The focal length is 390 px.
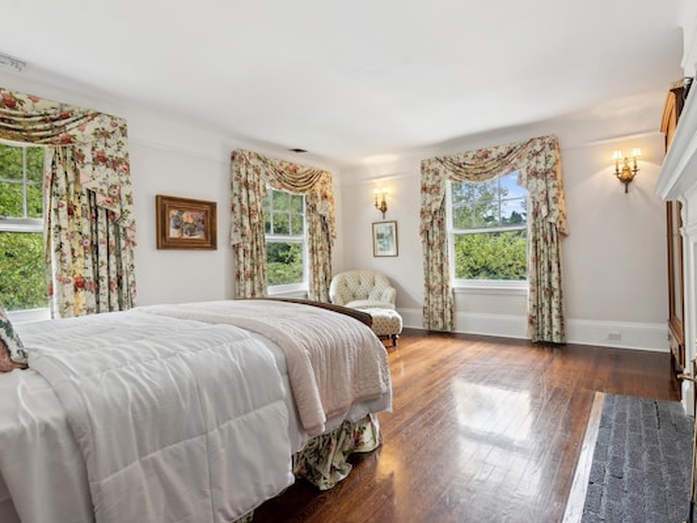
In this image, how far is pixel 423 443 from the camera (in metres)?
2.15

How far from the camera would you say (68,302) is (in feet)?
10.2

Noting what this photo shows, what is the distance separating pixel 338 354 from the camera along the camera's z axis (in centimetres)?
173

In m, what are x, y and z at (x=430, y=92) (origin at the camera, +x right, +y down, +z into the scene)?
(0.72, -1.47, 3.32)

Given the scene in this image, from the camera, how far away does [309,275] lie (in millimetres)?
5412

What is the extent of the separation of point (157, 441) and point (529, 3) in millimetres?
2725

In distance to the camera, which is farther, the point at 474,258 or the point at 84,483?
the point at 474,258

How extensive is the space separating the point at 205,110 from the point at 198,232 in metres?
1.23

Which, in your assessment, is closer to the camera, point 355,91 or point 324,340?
point 324,340

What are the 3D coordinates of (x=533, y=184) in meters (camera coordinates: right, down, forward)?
(2.13, -0.89, 4.34)

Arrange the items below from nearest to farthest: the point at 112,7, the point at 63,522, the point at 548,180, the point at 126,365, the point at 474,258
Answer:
the point at 63,522, the point at 126,365, the point at 112,7, the point at 548,180, the point at 474,258

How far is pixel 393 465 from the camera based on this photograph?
193 cm

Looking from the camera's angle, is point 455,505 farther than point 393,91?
No

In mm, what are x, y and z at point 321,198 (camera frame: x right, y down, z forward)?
(-375, -907, 5553)

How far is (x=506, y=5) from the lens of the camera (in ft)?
7.12

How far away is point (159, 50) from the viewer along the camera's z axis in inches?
102

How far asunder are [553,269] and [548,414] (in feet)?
7.36

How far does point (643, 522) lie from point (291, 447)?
54.1 inches

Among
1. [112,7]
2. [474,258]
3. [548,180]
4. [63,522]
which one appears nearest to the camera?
[63,522]

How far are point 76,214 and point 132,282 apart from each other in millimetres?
703

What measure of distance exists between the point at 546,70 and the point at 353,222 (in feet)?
11.6

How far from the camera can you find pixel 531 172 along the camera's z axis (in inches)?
172

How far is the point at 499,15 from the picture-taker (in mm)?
2251
